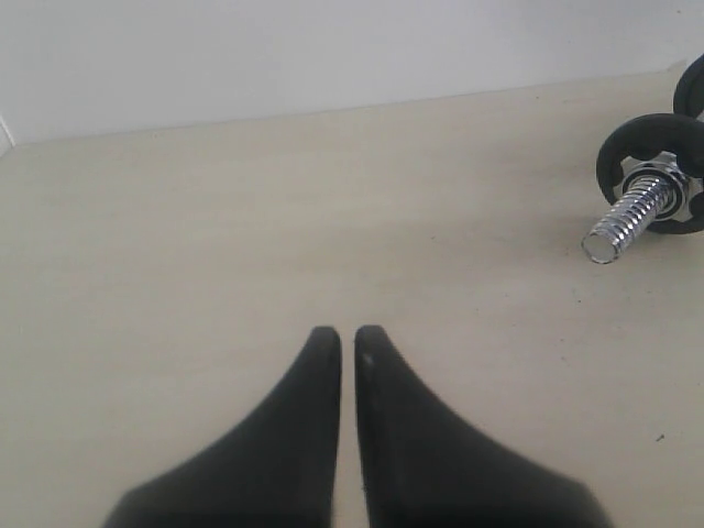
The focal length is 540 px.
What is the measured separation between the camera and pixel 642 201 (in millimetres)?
290

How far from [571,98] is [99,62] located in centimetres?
45.8

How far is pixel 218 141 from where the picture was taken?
21.15 inches

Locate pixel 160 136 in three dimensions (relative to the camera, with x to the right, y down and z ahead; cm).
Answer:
(-19.5, -10.6, 55.9)

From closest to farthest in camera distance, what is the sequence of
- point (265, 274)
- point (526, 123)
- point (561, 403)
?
1. point (561, 403)
2. point (265, 274)
3. point (526, 123)

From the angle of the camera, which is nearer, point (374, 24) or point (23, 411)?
point (23, 411)

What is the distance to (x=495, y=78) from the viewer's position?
0.55 m

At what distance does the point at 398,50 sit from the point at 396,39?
11 mm

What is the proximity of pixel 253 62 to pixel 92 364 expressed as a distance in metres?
0.33

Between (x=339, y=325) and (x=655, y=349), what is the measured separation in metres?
0.17

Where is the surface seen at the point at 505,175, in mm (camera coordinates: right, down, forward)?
(124, -51, 431)

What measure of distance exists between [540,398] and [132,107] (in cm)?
47.7

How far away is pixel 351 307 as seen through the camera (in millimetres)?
328

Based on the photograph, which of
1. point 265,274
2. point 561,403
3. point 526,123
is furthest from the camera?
point 526,123

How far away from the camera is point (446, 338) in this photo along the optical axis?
0.30 meters

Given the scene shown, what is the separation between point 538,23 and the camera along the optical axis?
51.9 cm

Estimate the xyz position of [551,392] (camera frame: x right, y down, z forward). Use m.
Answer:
(0.099, 0.075, 0.267)

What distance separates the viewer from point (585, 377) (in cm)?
27.2

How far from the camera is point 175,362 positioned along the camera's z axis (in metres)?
0.31

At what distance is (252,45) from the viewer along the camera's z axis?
1.711 ft

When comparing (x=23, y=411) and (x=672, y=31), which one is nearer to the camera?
(x=23, y=411)

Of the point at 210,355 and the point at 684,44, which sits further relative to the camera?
the point at 684,44

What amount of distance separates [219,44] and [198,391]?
35.4cm
